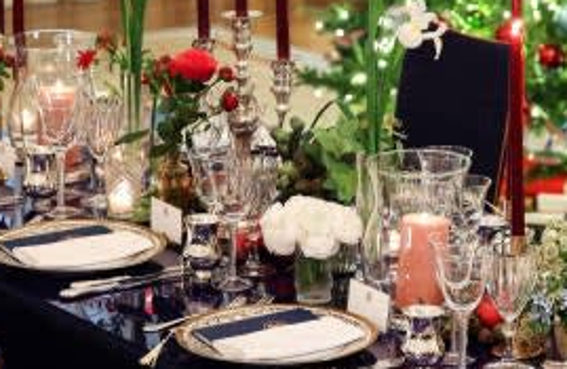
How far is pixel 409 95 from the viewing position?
176 inches

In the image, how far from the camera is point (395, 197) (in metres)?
3.08

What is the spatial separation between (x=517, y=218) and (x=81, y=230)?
97 cm

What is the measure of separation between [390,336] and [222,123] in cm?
60

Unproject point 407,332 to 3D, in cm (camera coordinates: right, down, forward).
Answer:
(18, 21, 304)

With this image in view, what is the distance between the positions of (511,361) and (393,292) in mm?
250

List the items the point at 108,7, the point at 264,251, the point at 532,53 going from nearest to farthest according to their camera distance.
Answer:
the point at 264,251
the point at 532,53
the point at 108,7

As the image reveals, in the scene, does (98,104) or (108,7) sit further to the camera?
(108,7)

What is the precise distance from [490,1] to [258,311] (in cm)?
280

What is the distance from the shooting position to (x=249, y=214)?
341cm

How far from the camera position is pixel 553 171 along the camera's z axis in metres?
5.90

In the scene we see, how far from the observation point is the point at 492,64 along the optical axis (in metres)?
4.27

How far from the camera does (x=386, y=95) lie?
3541 millimetres

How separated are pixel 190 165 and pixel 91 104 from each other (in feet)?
1.03

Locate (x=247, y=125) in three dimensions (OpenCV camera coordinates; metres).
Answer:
(-0.06, -0.10, 3.65)

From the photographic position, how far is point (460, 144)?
14.2 ft

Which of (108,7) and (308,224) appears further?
(108,7)

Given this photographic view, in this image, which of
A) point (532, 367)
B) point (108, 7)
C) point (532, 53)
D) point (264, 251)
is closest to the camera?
point (532, 367)

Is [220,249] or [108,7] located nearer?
[220,249]

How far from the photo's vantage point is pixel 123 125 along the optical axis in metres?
3.75

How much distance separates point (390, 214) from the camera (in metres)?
3.09

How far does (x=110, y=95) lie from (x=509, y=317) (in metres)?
1.07

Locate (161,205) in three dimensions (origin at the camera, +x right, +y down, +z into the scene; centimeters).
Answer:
(-20, 4, 359)
